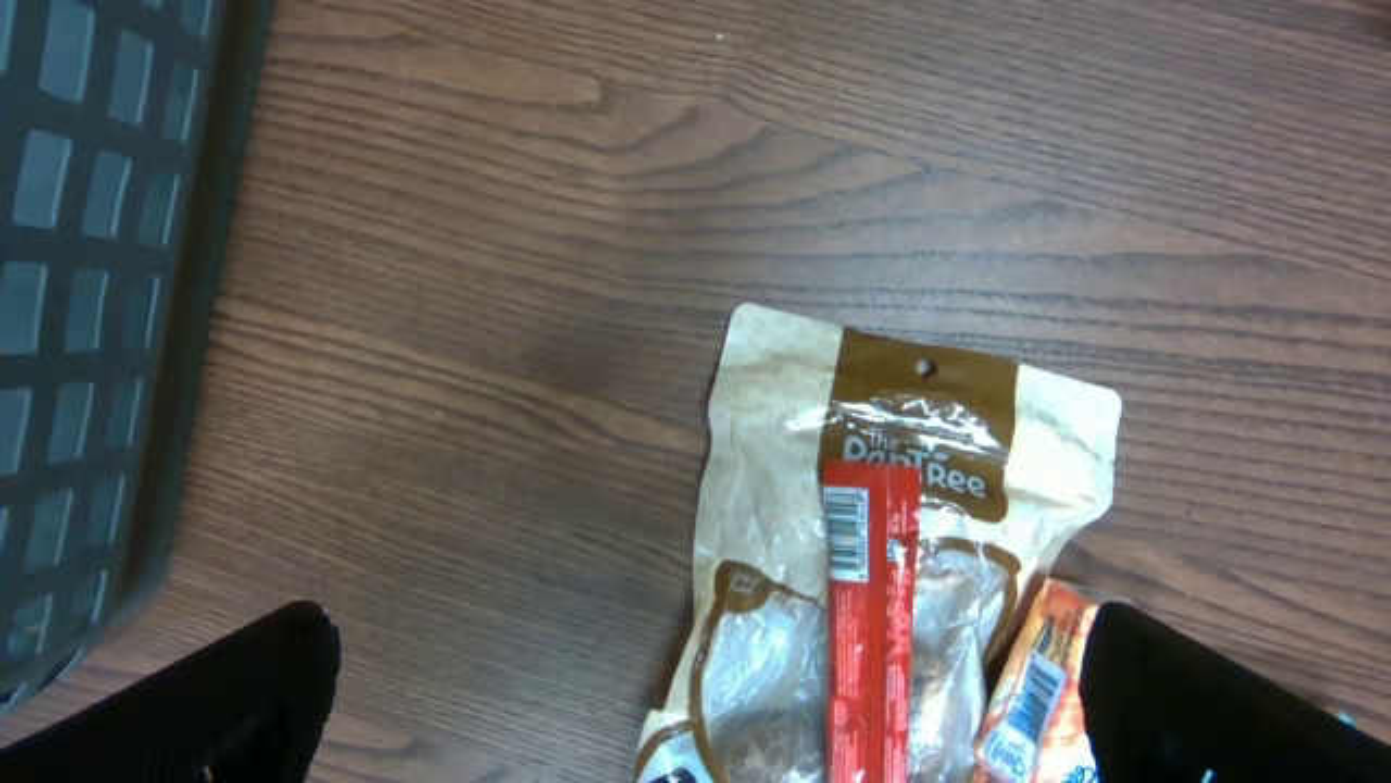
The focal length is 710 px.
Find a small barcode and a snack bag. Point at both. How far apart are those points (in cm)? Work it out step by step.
Small barcode: pixel (848, 499), depth: about 24.9 cm
Snack bag: pixel (829, 394), depth: about 26.5 cm
Difference in the image plane: about 3.7 cm
Depth difference = 26.5 - 24.9 = 1.6 cm
Distance = sqrt(difference in the image plane^2 + depth difference^2) = sqrt(3.7^2 + 1.6^2) = 4.0 cm
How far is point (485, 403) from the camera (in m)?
0.290
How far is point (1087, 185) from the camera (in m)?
0.269
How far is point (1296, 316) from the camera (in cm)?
26.7
